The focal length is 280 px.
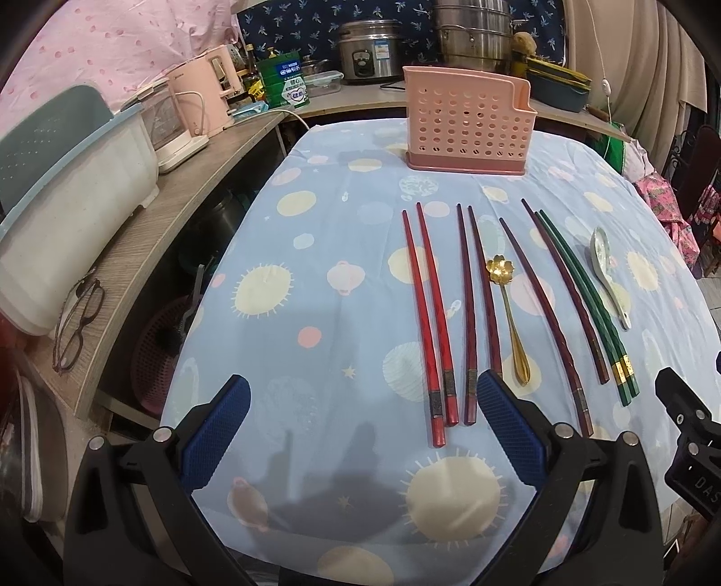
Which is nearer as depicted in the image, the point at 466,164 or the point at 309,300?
the point at 309,300

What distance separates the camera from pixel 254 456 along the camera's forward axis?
163mm

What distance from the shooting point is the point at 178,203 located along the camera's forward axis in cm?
33.3

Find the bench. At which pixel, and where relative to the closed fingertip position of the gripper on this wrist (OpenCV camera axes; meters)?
(316, 360), offset (-0.034, 0.017, 0.076)

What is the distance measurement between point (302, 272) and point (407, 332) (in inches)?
4.63

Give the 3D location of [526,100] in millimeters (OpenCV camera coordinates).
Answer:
(243, -284, 281)

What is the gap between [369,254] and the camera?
26.8 cm

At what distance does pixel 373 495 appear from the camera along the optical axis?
0.464 ft

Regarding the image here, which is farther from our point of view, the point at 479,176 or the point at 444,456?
the point at 479,176

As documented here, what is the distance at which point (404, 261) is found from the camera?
25.7 centimetres

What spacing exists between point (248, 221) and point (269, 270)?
0.362 feet

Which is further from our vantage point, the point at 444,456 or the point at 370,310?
the point at 370,310

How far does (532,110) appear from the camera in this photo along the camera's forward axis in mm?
276

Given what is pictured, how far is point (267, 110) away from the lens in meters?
0.631

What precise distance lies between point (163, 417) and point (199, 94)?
659 millimetres

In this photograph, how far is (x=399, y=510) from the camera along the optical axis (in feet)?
0.437

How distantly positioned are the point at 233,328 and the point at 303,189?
216 millimetres

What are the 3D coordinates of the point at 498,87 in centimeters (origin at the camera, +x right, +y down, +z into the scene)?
(17.0, -25.5, 24.2)
